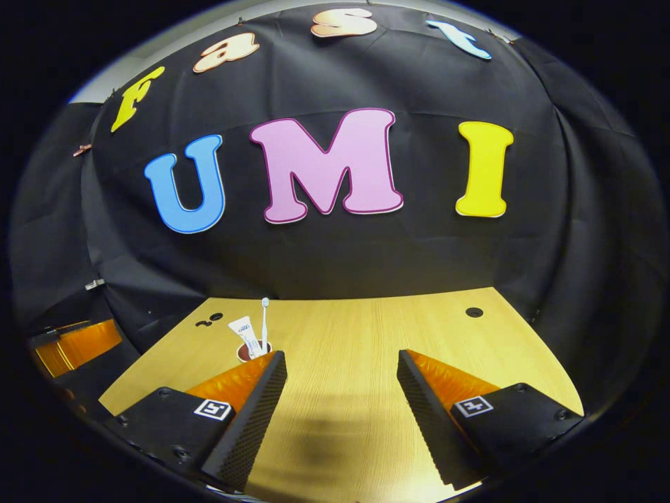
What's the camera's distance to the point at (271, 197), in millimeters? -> It's roughly 551 mm from the lens.
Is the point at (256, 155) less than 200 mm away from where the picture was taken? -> No.
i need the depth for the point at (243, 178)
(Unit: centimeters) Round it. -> About 53 cm.
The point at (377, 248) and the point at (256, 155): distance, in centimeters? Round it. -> That's roughly 43 cm.
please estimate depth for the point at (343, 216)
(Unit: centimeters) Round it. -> 57 cm, roughly.
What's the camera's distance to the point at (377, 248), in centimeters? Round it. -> I'd say 60 cm.
